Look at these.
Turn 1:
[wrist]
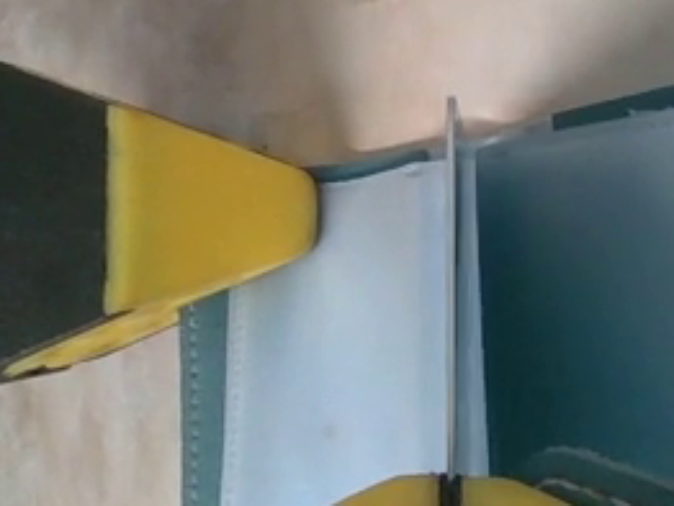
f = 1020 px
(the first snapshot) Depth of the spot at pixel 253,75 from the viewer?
The depth is 9 in.
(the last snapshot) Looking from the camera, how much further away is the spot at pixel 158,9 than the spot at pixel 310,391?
Roughly 4 in.
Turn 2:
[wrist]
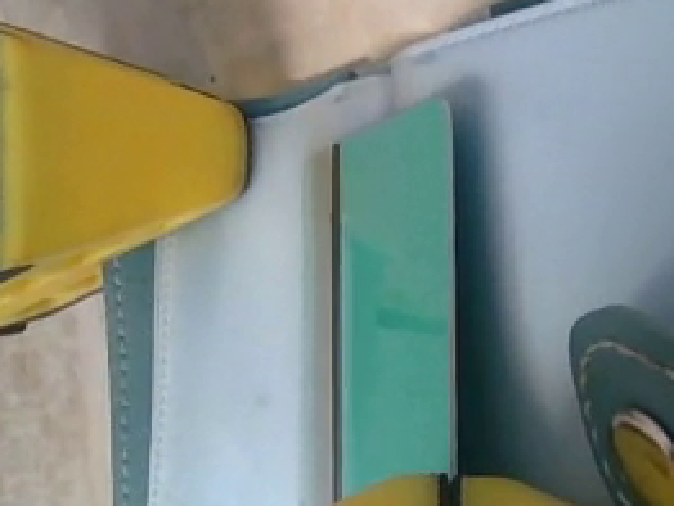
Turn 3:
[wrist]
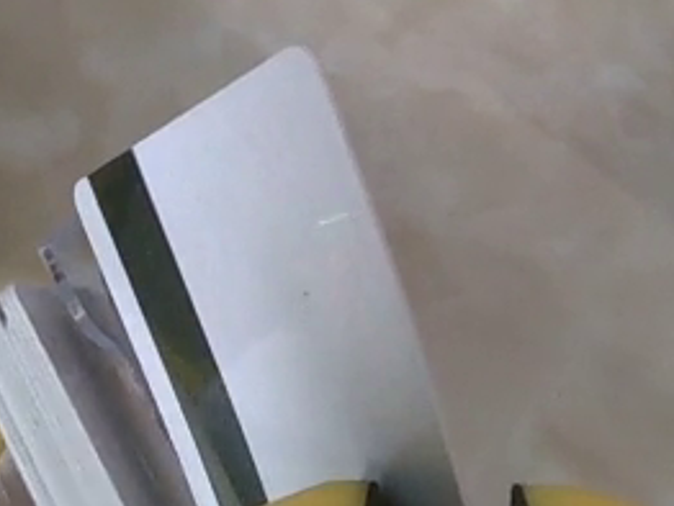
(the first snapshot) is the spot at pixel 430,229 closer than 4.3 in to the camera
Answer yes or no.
No.
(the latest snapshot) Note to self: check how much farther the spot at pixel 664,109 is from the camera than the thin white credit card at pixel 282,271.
By about 5 in.
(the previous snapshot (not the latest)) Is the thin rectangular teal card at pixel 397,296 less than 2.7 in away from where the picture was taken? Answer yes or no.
No.
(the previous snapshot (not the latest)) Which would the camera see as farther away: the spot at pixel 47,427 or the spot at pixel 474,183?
The spot at pixel 47,427 is the farther one.
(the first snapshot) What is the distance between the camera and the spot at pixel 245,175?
Somewhere near 7 in.
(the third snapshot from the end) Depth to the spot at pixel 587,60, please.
I'd estimate 5 in.
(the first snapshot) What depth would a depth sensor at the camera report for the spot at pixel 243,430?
It's roughly 8 in from the lens.
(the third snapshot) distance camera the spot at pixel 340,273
Looks like 4 in.
